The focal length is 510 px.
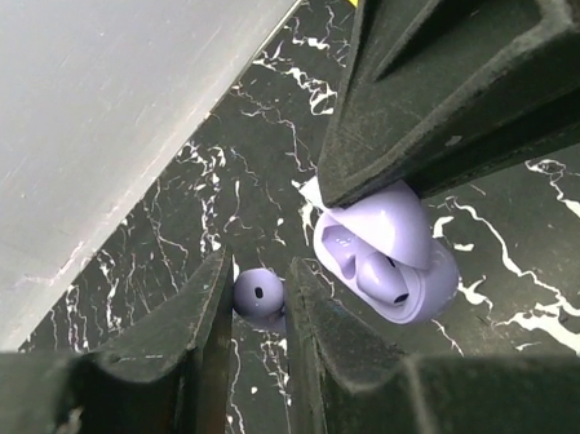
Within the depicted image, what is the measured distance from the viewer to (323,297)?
0.109m

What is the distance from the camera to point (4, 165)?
0.501 meters

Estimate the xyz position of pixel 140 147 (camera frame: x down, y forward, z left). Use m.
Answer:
(-0.077, 0.559, 0.168)

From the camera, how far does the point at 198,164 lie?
509mm

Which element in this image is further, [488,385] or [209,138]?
[209,138]

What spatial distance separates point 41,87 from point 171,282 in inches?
9.05

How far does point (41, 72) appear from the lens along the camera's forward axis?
0.469 meters

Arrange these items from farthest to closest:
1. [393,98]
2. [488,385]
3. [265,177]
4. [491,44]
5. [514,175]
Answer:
[265,177], [514,175], [393,98], [491,44], [488,385]

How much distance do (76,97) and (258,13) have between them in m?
0.209

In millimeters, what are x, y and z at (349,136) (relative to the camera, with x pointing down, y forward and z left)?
(-21, 131, -15)

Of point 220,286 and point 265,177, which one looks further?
point 265,177

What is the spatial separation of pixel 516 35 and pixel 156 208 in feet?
1.535

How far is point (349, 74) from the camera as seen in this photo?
129 millimetres

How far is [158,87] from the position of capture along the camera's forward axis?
530 mm

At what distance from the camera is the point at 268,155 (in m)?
0.443

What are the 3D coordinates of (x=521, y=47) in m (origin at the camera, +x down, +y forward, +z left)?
(-0.027, 0.080, -0.036)

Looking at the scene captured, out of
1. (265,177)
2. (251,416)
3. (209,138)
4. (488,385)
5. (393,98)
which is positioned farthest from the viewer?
(209,138)

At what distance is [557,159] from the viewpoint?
279mm

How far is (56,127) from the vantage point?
504mm

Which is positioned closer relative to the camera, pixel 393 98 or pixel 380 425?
pixel 380 425

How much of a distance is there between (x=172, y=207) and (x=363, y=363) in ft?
1.487

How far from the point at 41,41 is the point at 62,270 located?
26.8cm

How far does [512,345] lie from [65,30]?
1.471 ft
